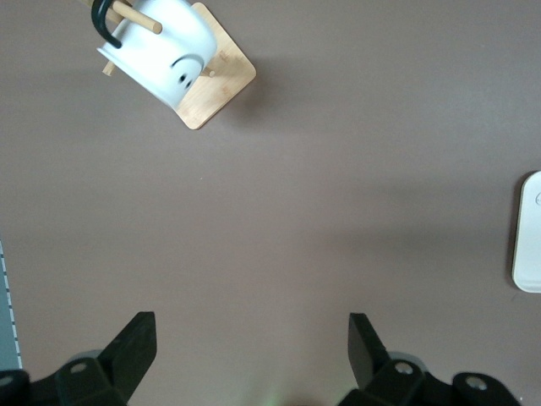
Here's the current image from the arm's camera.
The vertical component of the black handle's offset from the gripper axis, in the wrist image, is 8.4in up.
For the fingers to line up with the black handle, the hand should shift 5.5in left.
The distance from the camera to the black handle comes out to 11.0in.
